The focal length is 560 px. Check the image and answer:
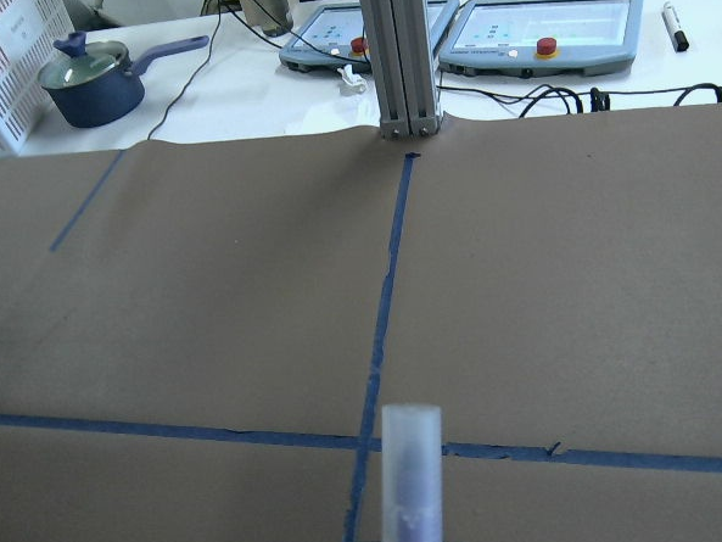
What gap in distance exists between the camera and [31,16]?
1.109m

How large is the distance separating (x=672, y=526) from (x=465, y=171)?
0.376 metres

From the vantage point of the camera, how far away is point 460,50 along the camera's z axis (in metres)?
0.929

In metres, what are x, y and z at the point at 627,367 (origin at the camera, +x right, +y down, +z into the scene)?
(0.193, 0.070, 0.406)

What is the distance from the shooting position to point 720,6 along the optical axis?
924 millimetres

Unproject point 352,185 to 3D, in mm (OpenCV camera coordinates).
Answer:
(-9, -93, 616)

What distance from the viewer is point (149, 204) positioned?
26.32 inches

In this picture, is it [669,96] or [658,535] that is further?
[669,96]

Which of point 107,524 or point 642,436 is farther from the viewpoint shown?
point 107,524

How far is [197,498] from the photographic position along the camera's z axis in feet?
1.315

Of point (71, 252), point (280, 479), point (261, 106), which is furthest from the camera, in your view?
point (261, 106)

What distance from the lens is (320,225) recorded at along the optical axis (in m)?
0.580

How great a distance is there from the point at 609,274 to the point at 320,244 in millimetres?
265

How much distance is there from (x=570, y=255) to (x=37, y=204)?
0.641 m

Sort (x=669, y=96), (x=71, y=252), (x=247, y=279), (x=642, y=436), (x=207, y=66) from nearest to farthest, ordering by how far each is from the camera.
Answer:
1. (x=642, y=436)
2. (x=247, y=279)
3. (x=71, y=252)
4. (x=669, y=96)
5. (x=207, y=66)

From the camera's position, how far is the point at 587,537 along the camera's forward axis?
0.335 meters

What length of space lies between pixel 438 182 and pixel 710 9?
2.246 feet

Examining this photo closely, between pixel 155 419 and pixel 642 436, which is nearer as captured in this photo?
pixel 642 436

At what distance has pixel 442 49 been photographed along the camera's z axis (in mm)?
942

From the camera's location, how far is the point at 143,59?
1.016 meters

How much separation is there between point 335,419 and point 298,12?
40.17 inches

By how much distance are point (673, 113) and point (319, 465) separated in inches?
20.05

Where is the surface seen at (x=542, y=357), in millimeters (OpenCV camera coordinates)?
(137, 65, 425)
